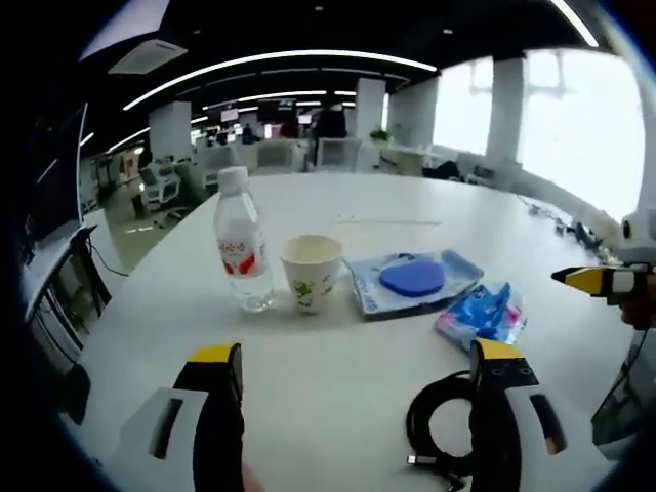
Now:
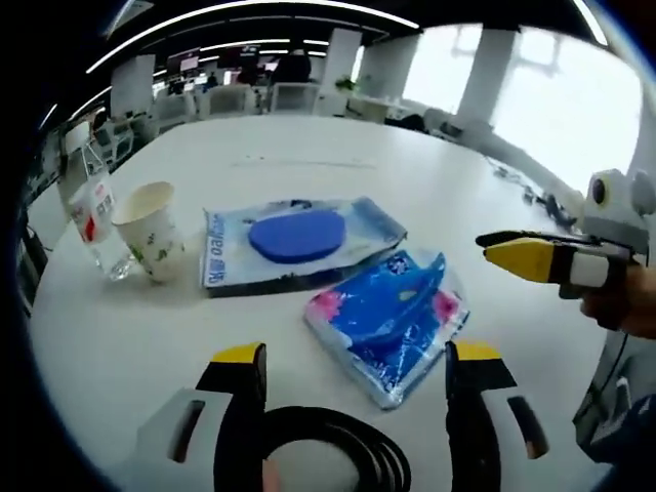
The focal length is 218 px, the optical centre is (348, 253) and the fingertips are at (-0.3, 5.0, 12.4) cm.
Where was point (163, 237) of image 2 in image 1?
[334, 277]
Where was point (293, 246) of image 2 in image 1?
[416, 285]
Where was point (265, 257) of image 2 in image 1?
[398, 293]
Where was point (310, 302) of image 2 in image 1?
[438, 320]
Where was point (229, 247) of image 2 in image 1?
[370, 287]
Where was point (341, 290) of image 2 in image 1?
[453, 311]
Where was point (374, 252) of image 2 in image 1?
[466, 287]
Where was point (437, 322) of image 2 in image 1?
[508, 326]
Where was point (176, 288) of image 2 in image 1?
[327, 317]
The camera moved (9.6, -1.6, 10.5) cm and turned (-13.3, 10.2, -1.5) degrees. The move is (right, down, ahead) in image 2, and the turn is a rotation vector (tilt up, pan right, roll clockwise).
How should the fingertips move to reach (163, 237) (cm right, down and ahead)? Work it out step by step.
In image 1: (334, 277)
Lens distortion: too large to triangulate
Depth ≈ 13.5 cm
Right of the camera ≈ -15.8 cm
Down from the camera ≈ -1.4 cm
Offset = (right, down, depth) − fingertips = (-15.8, -1.4, 13.5) − (-0.3, 5.0, 12.4) = (-15.5, -6.4, 1.1) cm
Between the fingers? no
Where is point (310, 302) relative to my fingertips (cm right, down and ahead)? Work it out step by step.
In image 1: (438, 320)
Lens distortion: too large to triangulate
Depth ≈ 17.1 cm
Right of the camera ≈ -3.1 cm
Down from the camera ≈ 4.0 cm
Offset = (right, down, depth) − fingertips = (-3.1, 4.0, 17.1) − (-0.3, 5.0, 12.4) = (-2.8, -1.0, 4.7) cm
Between the fingers? no
